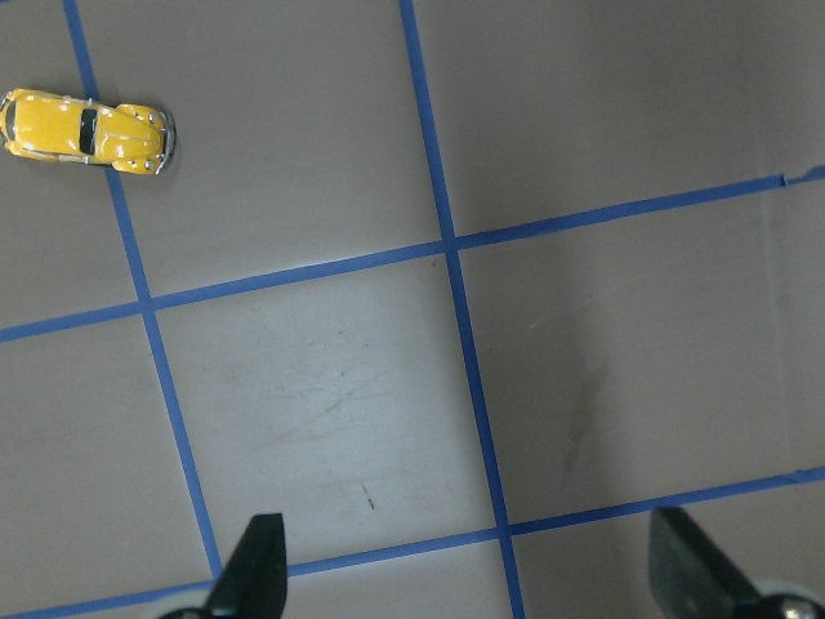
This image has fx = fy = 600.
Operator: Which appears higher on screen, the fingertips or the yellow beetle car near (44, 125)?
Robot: the yellow beetle car near (44, 125)
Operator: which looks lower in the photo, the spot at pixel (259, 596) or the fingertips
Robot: the spot at pixel (259, 596)
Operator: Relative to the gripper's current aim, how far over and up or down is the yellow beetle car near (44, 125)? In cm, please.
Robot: left by 27.3, up by 15.7
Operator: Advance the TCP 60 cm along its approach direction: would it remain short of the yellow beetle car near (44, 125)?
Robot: no
